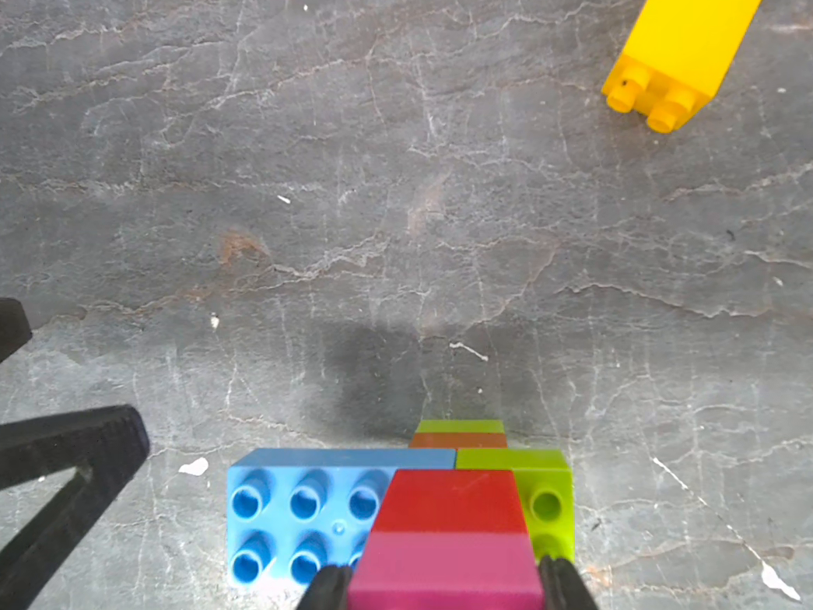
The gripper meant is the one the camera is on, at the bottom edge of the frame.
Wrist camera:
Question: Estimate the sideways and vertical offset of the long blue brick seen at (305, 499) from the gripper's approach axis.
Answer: Left: 3.9cm and down: 2.4cm

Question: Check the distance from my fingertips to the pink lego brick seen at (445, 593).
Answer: 1.6cm

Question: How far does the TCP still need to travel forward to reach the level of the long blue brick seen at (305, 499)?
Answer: 4.2cm

